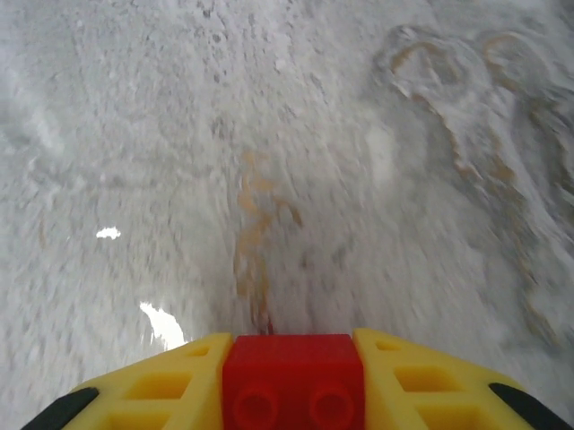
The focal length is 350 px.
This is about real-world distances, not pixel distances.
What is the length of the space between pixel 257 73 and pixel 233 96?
0.033 feet

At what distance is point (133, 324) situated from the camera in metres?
0.11

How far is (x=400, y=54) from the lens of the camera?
0.10 meters

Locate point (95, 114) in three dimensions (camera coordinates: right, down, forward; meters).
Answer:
(-0.059, -0.031, 0.107)

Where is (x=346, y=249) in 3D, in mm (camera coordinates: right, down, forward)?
(17, 10, 104)

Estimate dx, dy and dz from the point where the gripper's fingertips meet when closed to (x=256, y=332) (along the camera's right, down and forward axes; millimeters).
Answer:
(-10, 0, 12)

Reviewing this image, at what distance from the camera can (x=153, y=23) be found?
0.11 metres

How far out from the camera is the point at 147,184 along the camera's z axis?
0.349ft

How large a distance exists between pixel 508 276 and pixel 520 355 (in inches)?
0.93

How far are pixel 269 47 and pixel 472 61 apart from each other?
60 mm

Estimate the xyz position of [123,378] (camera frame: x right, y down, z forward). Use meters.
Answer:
(-0.032, 0.032, 0.067)

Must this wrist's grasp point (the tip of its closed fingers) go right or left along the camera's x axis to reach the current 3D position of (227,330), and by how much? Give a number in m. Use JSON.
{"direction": "left", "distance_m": 0.019}

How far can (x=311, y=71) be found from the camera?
0.10 meters

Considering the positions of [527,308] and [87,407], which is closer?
[87,407]

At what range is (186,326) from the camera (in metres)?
0.11

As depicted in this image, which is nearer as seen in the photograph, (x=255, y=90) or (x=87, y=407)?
(x=87, y=407)

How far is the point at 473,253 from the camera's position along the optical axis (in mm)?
103

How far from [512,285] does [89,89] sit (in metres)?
0.14

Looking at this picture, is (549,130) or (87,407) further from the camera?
(549,130)

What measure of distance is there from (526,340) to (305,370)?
0.238ft

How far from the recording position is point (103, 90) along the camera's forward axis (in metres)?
0.11

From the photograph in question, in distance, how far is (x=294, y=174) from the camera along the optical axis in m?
0.10

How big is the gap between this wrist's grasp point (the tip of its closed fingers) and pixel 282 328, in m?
0.01

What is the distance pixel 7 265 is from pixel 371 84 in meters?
0.12
